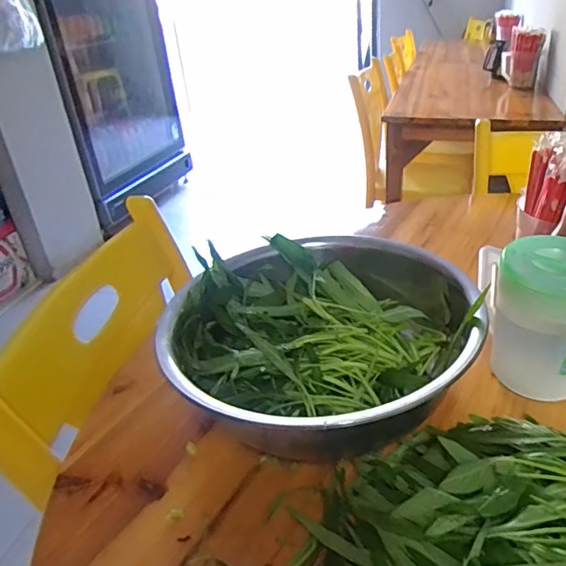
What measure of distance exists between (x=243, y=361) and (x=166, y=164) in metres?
2.013

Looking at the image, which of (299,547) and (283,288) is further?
(283,288)

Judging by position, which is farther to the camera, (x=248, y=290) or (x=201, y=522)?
(x=248, y=290)

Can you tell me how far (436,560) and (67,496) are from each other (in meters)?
0.320

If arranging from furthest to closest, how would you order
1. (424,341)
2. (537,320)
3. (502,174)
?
(502,174) → (424,341) → (537,320)

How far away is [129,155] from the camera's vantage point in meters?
2.195

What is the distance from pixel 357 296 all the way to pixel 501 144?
606 millimetres

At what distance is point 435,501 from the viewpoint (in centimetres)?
34.5

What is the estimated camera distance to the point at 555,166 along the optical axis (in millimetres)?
526

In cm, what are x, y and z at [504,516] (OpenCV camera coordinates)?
(15.3, 16.0, 33.4)

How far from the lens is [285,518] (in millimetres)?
436

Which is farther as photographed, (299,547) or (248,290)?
(248,290)

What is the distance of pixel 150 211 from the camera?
75.5 cm

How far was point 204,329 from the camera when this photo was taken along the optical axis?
1.920ft

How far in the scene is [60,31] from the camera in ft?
5.957

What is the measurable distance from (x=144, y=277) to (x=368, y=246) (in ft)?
1.048

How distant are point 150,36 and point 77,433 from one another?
2.012 m

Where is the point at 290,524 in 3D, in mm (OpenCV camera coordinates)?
(11, 196, 430)

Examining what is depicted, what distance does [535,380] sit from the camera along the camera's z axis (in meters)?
0.496

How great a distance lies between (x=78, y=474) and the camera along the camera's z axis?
0.505m

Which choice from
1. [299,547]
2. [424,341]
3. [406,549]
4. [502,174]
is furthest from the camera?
[502,174]

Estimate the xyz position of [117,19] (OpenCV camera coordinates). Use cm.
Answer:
(-60.6, -100.9, 204.5)

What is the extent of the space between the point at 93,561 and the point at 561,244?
1.644 feet
